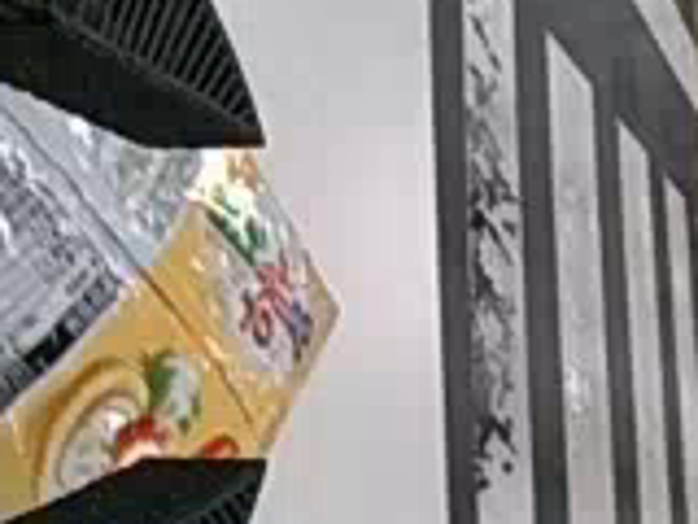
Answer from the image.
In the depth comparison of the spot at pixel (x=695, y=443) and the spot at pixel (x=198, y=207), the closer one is the spot at pixel (x=198, y=207).
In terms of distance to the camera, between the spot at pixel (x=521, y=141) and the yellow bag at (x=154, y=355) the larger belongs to the spot at pixel (x=521, y=141).
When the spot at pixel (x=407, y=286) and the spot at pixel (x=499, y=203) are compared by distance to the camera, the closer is the spot at pixel (x=407, y=286).
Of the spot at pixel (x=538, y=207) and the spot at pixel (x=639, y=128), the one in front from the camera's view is the spot at pixel (x=538, y=207).
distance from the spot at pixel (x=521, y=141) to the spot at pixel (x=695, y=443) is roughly 2.68 m
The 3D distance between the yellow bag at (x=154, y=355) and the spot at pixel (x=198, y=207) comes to 0.06 m.
